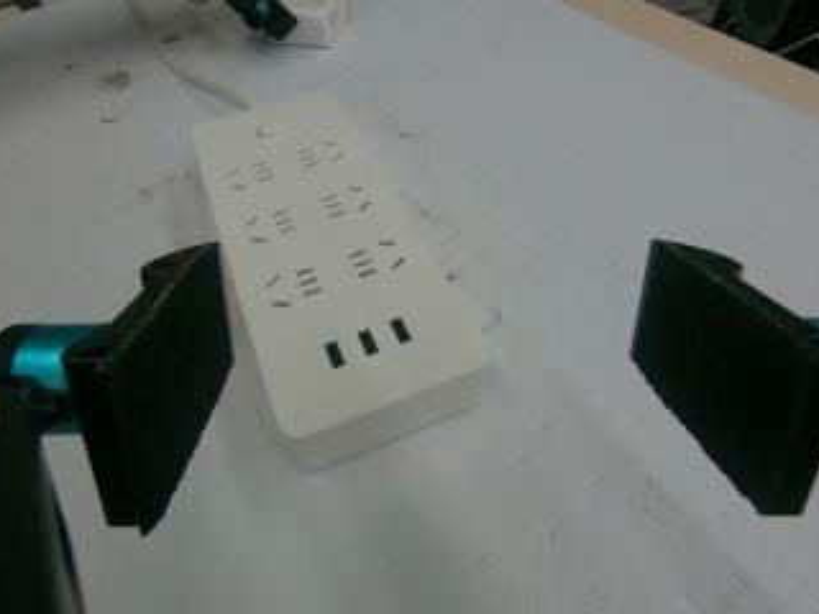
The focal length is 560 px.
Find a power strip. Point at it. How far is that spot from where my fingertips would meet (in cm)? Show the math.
Where the fingertips would meet: at (432, 338), depth ≈ 11.2 cm
Power strip: at (372, 349), depth ≈ 21.8 cm
Forward = object depth - fingertip depth = 21.8 - 11.2 = 10.6 cm
Right of the fingertips ≈ -1.5 cm
Down from the fingertips ≈ 1.0 cm
Straight-line distance = sqrt(forward^2 + right^2 + down^2) = sqrt(10.6^2 + (-1.5)^2 + 1.0^2) = 10.8 cm
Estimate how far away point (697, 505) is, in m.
0.202
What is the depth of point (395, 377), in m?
0.210
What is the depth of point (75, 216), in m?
0.325
